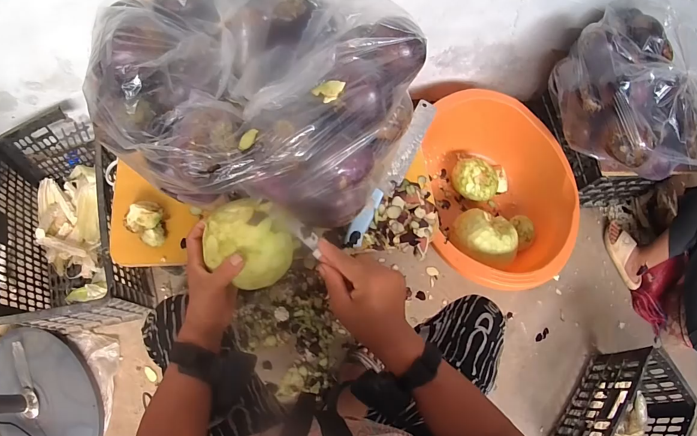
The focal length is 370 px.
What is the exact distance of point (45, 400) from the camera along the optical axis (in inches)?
22.72

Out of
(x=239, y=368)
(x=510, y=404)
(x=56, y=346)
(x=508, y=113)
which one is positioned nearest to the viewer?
(x=239, y=368)

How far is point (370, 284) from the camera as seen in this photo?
13.86 inches

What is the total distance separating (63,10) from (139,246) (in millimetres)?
503

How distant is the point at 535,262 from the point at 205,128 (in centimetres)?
82.9

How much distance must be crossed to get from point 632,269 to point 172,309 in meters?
1.296

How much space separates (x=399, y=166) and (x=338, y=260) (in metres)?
0.326

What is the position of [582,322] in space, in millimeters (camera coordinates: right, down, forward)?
(717, 318, 917)

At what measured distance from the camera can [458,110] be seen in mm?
969

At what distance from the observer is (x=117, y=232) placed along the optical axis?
1.823 ft

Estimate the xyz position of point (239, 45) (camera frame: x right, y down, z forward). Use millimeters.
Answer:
(-144, -237, 451)

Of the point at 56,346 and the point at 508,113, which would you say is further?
the point at 508,113

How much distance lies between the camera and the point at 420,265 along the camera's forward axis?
3.028 ft

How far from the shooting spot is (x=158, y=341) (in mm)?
405

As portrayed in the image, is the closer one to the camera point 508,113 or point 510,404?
point 510,404

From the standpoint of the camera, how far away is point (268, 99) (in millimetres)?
403

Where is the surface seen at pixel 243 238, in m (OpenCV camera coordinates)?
(-0.113, 0.022, 0.387)

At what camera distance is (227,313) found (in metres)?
0.404

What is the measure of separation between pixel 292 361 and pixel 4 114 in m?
1.016

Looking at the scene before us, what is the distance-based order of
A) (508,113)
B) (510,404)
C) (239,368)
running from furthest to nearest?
(508,113), (510,404), (239,368)

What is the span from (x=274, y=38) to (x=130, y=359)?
78.4cm

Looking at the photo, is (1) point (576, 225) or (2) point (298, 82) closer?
(2) point (298, 82)

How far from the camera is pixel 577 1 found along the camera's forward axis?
2.372 feet
